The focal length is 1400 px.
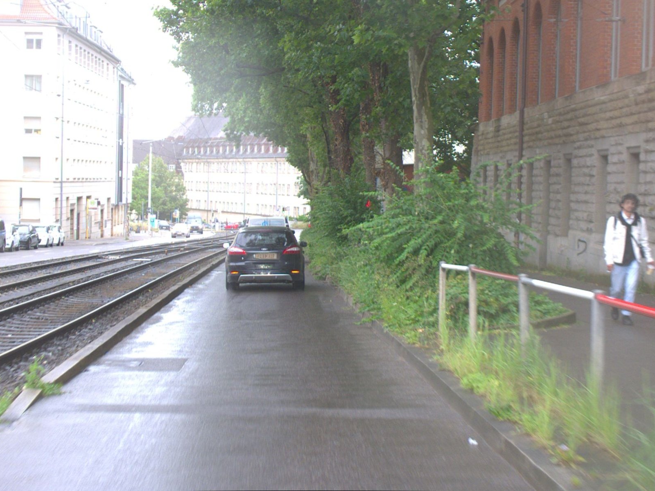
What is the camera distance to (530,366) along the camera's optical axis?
445 inches

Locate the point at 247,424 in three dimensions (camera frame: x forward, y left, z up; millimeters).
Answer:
(10776, 611, -1366)

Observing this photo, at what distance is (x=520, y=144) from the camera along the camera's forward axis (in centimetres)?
4285

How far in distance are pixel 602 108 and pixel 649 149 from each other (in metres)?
4.06

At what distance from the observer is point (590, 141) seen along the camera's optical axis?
105 ft

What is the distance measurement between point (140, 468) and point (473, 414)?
127 inches

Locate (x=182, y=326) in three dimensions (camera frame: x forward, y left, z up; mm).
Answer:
(20419, 2117, -1171)

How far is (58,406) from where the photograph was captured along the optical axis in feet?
38.4

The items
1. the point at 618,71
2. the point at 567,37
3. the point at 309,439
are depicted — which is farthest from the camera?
the point at 567,37

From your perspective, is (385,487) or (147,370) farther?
(147,370)

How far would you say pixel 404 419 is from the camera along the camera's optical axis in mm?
11139

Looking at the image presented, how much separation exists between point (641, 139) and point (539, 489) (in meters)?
19.9

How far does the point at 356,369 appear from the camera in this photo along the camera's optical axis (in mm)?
14726

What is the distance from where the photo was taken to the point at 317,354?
16.3m

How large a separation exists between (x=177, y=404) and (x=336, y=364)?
12.0 ft

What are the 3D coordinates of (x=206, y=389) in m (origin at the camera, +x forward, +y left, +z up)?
(12.71, 1.10, -1.30)

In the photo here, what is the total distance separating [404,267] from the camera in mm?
20905

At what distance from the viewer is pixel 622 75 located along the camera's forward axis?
30349mm

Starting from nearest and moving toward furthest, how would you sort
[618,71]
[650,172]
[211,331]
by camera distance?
[211,331], [650,172], [618,71]

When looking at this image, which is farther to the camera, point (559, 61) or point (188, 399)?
point (559, 61)

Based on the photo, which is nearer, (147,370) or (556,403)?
(556,403)

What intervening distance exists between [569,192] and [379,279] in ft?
44.1

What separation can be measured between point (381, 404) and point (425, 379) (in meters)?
1.81
